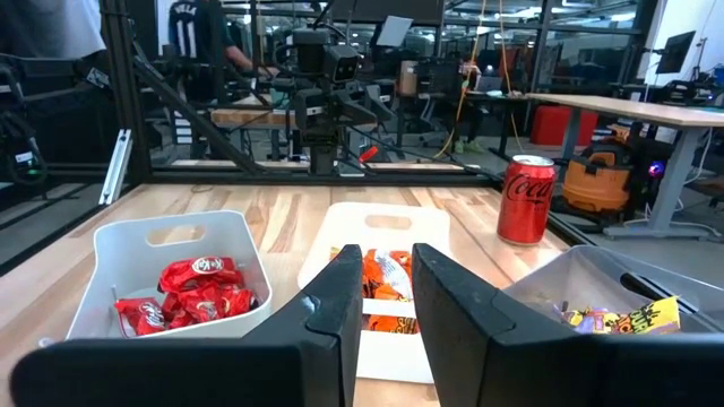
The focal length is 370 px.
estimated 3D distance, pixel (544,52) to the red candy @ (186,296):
224.6in.
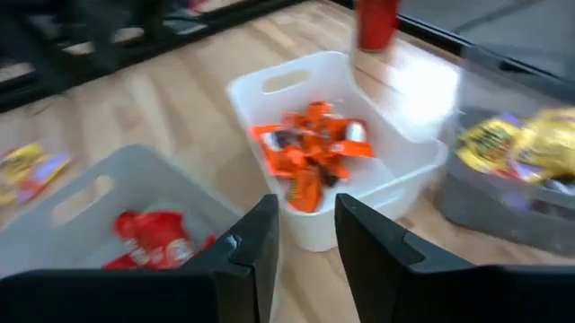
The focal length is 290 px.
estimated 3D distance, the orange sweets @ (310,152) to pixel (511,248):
7.8in.
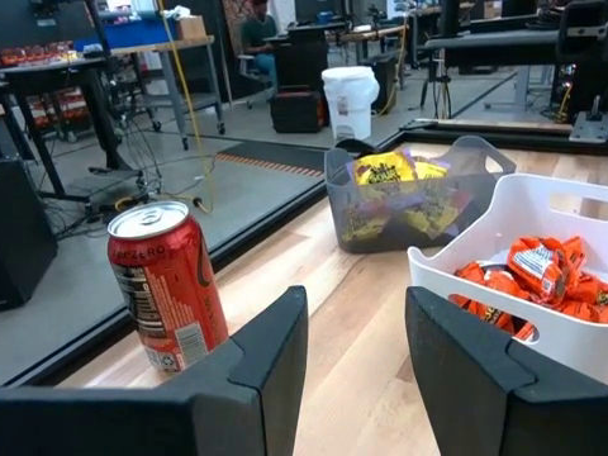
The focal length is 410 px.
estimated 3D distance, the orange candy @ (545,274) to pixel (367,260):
7.1in.
